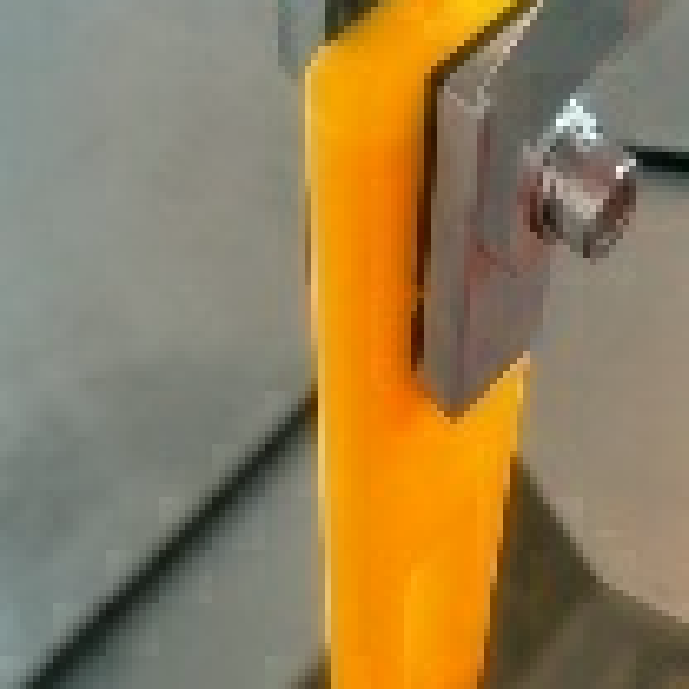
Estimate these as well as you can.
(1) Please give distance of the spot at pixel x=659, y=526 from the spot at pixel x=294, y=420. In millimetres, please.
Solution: 150 millimeters
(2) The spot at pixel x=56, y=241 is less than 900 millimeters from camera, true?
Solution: yes
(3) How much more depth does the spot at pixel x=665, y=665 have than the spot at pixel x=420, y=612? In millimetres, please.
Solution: 52 millimeters
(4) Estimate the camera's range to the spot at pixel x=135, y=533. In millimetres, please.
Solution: 366 millimeters
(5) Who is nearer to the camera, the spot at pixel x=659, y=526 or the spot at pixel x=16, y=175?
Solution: the spot at pixel x=659, y=526
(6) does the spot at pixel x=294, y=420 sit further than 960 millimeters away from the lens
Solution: no
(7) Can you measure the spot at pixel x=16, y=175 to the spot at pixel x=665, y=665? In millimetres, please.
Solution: 276 millimeters
